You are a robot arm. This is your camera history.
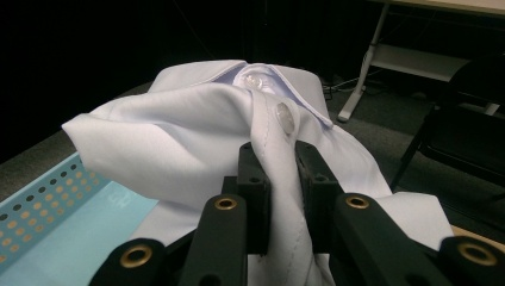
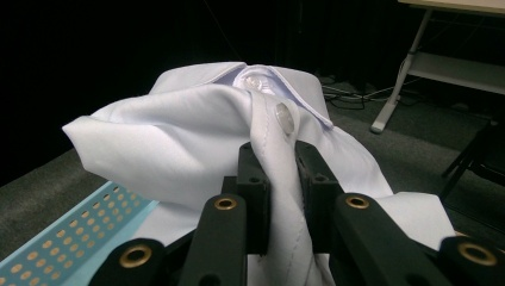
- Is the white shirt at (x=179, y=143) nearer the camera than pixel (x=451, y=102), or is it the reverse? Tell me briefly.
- The white shirt at (x=179, y=143) is closest.
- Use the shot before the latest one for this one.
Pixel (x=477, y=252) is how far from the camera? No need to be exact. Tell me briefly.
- About 6 centimetres.
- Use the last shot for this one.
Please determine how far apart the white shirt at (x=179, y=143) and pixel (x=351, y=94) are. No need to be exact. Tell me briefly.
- 200 centimetres or so.
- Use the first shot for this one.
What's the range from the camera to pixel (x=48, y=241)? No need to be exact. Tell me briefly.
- Estimated at 35 centimetres.
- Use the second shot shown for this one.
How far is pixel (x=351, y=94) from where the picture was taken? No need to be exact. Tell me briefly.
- Approximately 194 centimetres.
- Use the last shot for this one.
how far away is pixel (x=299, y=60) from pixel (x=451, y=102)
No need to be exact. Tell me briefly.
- The distance is about 113 centimetres.
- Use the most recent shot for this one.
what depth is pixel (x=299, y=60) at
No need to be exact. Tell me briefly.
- Roughly 166 centimetres from the viewpoint.
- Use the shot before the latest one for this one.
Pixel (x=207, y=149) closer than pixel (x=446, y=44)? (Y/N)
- Y.
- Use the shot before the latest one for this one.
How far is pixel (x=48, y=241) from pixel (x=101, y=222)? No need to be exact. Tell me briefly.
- Somewhere around 6 centimetres.
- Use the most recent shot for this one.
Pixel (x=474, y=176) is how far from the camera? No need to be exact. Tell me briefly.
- About 132 centimetres from the camera.
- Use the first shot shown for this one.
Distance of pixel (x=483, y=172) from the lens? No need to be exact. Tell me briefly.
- That's 84 centimetres.
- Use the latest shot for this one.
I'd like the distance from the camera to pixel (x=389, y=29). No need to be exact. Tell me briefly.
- It's 173 centimetres away.
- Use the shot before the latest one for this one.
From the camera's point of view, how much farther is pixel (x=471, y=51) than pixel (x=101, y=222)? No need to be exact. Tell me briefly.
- Approximately 118 centimetres.
